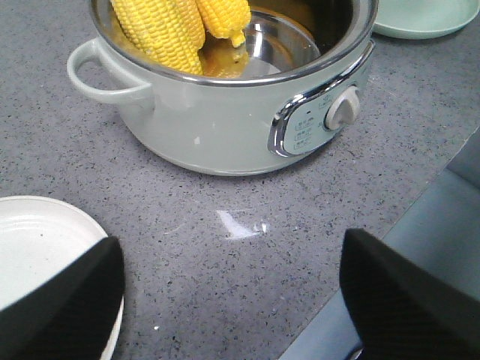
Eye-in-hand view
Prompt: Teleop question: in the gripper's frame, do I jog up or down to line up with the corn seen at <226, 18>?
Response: up

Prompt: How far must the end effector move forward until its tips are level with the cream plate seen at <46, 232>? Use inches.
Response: approx. 7.1 in

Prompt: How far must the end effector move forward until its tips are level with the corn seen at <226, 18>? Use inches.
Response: approx. 10.9 in

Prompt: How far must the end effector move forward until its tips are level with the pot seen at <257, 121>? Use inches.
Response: approx. 6.7 in

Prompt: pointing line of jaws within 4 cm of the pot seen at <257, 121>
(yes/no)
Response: yes

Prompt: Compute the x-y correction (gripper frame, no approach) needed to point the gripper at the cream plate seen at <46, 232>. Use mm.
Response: left: 157 mm, down: 101 mm

